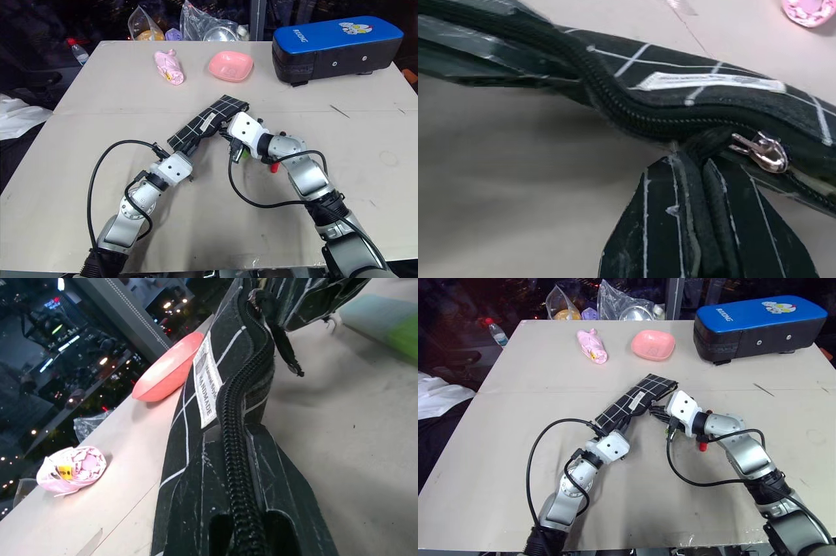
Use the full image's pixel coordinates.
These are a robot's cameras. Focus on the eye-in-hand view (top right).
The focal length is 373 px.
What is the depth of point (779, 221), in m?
0.068
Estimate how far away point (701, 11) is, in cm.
31.6
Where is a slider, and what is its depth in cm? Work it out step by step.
Position in the image: (762, 152)
Edge pixels: (731, 135), (788, 163)
Size in pixels = √((788 - 731)² + (163 - 135)²) = 64 px
Actual size ≈ 1.6 cm
Depth = focal length × actual size / size in pixels = 373 × 1.6 / 64 = 9.3 cm
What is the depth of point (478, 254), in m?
0.136
